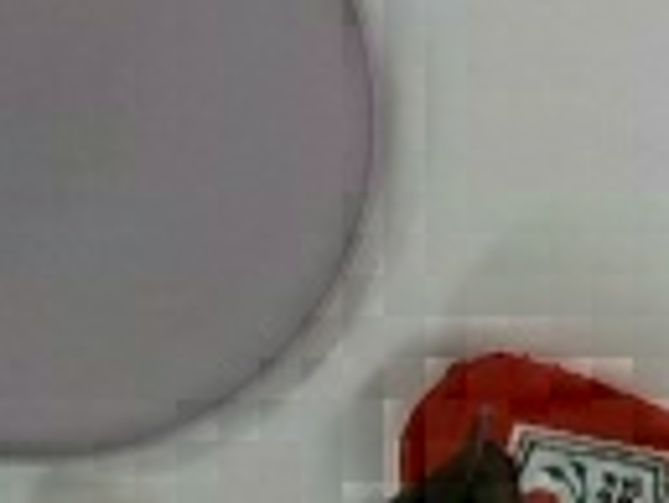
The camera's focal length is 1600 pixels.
- can see the grey plate: True.
